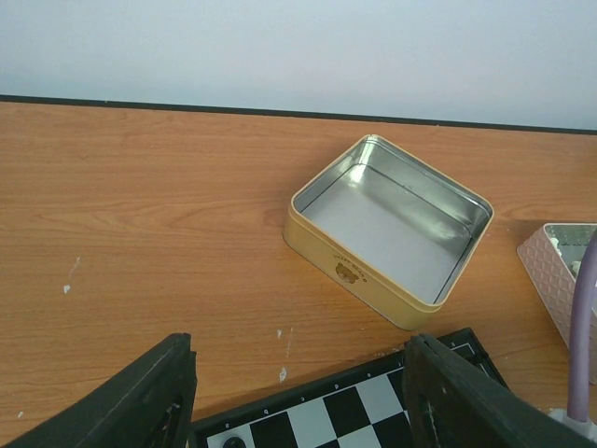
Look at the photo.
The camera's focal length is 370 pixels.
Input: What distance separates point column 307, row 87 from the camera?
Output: Roughly 0.568 metres
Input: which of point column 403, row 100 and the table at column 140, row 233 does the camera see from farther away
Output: Point column 403, row 100
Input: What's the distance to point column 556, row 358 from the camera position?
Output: Roughly 0.377 metres
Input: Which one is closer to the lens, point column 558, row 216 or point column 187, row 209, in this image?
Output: Point column 187, row 209
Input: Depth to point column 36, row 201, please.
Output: Roughly 0.399 metres
